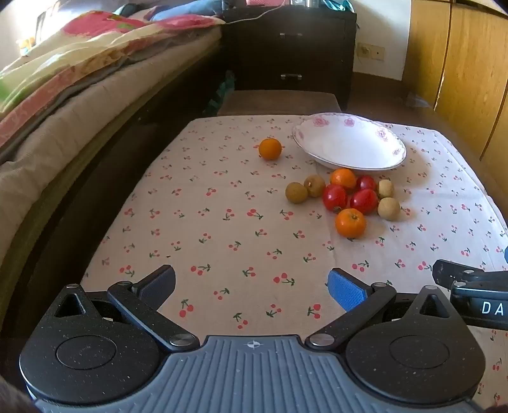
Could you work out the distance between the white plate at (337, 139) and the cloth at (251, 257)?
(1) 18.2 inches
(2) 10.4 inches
(2) 10.4 inches

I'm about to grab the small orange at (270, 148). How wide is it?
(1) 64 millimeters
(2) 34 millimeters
(2) 34 millimeters

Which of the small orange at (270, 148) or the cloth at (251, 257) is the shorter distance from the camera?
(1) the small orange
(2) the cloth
(2) the cloth

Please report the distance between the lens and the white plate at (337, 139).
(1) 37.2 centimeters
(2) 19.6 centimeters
(1) 37.2 centimeters

